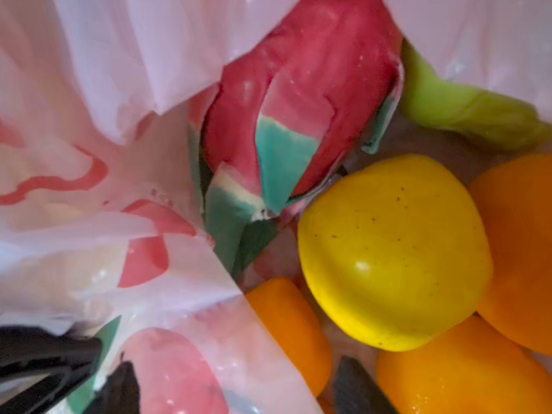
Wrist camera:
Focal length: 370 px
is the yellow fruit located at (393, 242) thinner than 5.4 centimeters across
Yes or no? No
